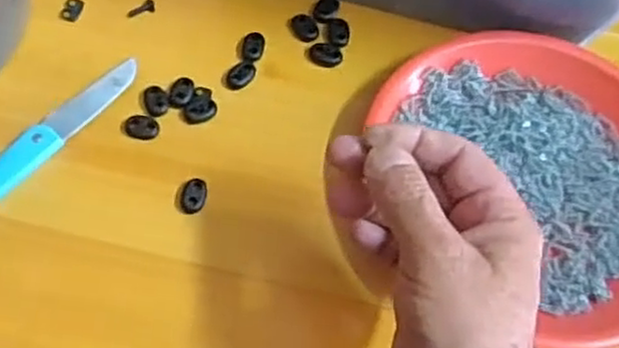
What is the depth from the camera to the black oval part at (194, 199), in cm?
43.7
